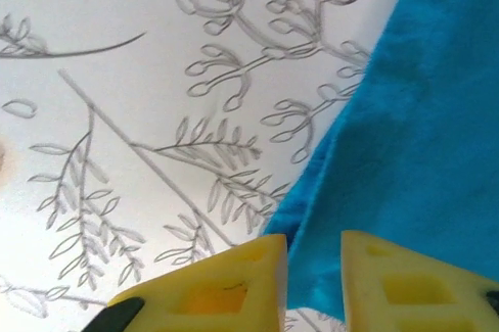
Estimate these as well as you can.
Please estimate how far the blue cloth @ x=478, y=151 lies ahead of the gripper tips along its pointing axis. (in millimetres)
30
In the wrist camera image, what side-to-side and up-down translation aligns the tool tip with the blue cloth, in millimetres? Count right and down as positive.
[48, -9]
